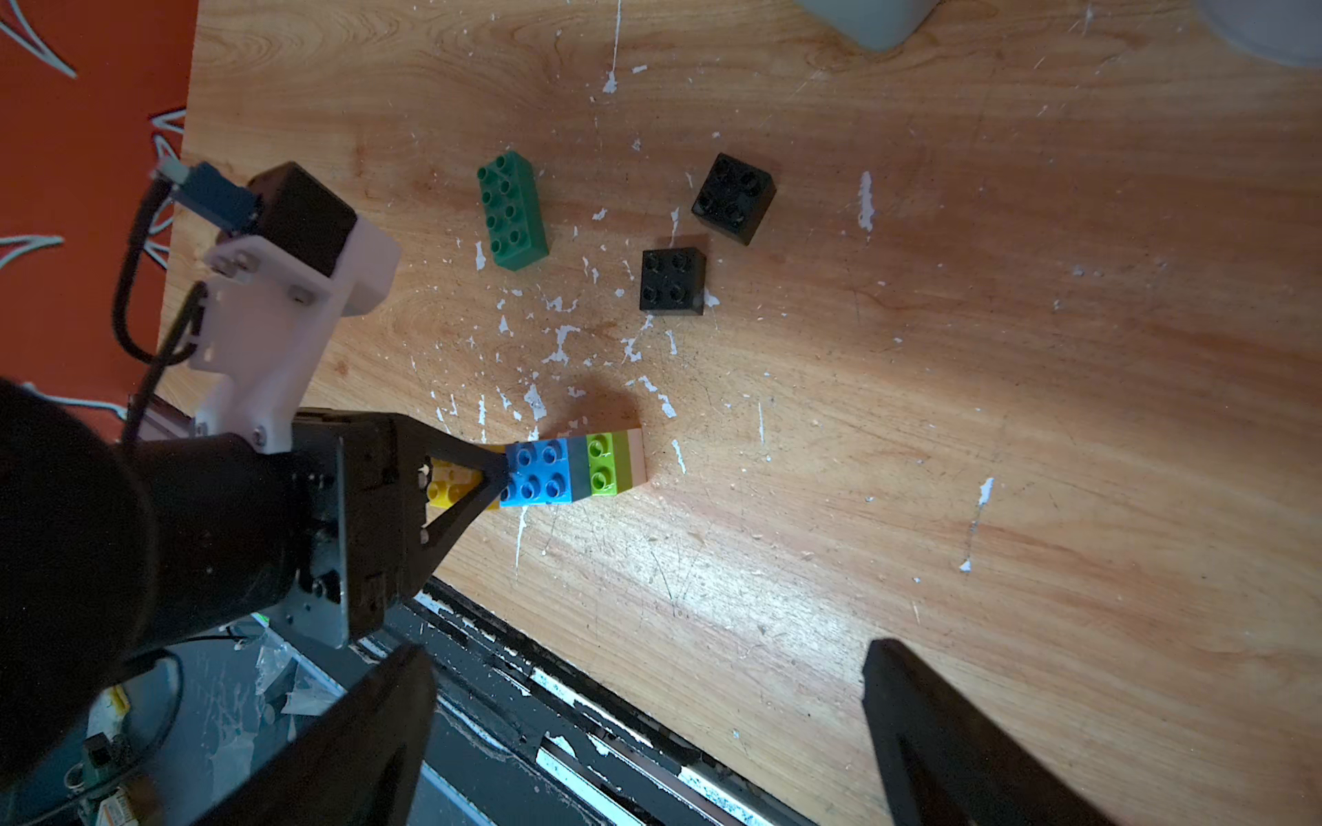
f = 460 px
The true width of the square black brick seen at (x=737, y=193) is 0.036 m.
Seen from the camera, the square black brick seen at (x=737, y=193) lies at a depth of 0.242 m.
